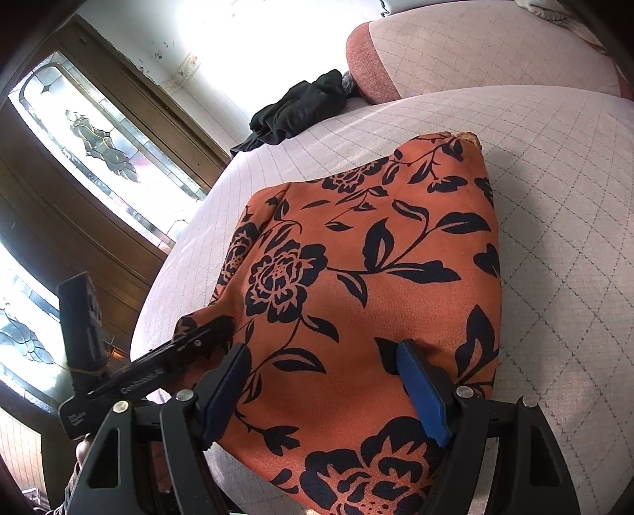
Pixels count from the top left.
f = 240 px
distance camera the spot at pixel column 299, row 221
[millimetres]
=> Around 208 millimetres.
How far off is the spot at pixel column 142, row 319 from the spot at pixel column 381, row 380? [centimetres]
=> Around 61.6 centimetres.
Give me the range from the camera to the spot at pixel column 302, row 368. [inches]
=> Around 5.1 inches.
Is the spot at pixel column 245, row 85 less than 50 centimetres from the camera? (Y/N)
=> N.
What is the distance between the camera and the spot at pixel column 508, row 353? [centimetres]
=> Around 10.8 centimetres.
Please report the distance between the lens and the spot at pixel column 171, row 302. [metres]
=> Around 0.406 metres.
